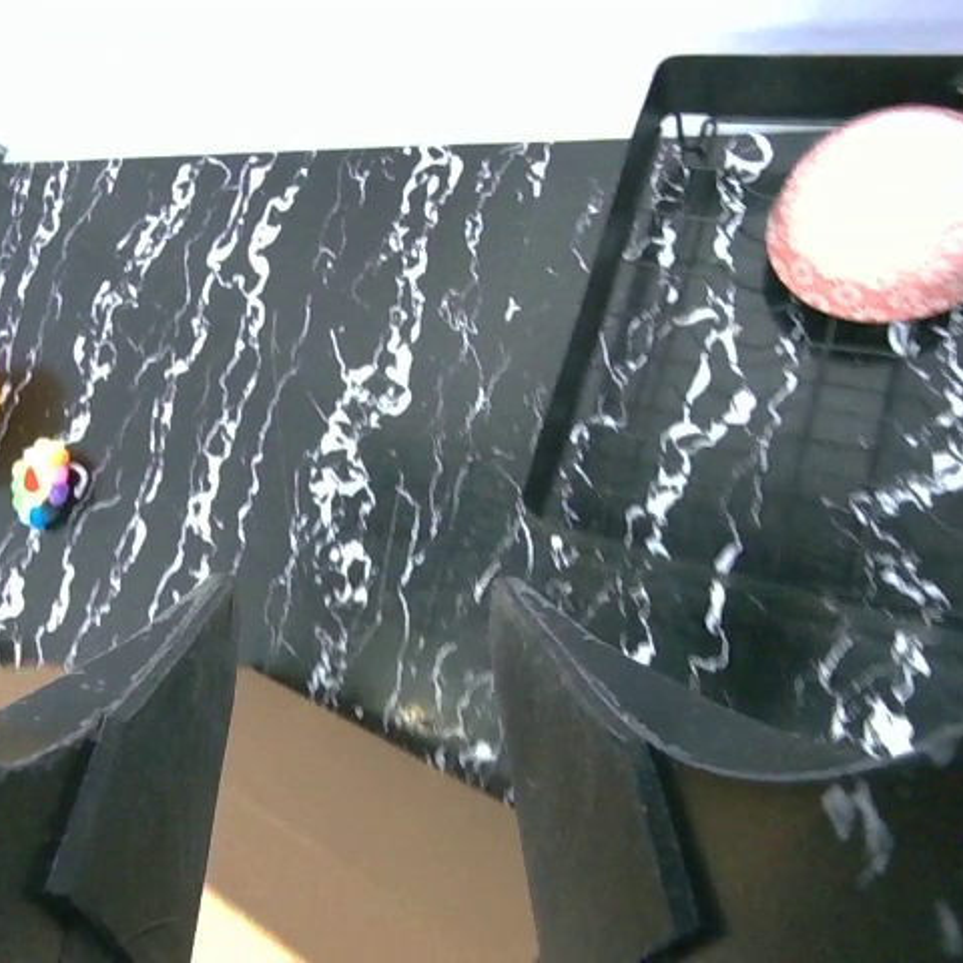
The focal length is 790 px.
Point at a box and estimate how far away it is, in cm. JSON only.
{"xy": [356, 853], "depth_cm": 34.6}
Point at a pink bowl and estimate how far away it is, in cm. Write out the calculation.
Pixel: (887, 221)
Endpoints: (885, 109), (885, 322)
Size in pixels = 322 − 109 = 213 px
Actual size ≈ 10.4 cm
Depth = focal length × actual size / size in pixels = 790 × 10.4 / 213 = 38.6 cm
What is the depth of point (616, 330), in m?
0.495
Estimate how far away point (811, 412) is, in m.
0.436
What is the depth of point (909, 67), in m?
0.394
